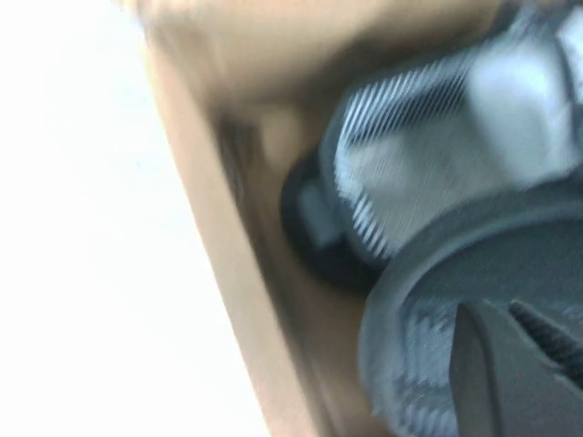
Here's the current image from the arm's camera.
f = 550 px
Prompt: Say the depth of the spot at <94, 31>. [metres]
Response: 0.315m

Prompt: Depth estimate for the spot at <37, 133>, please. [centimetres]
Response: 31.2cm

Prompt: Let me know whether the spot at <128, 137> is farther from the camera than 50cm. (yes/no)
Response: no

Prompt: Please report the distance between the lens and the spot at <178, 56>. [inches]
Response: 8.6in

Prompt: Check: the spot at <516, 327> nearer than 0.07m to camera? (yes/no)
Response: no

